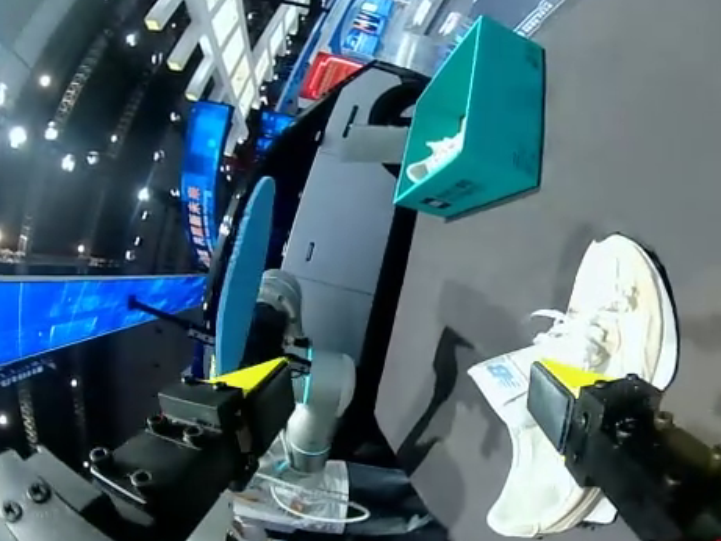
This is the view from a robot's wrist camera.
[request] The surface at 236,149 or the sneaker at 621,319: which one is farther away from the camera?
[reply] the surface at 236,149
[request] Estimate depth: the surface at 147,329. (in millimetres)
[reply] around 6006 millimetres
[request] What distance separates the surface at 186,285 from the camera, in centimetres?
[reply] around 633.6 centimetres
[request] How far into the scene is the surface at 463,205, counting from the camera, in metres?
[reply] around 0.640 metres
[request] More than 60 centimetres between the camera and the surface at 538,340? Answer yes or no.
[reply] no
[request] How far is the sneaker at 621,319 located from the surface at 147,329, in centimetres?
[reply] around 765.1 centimetres
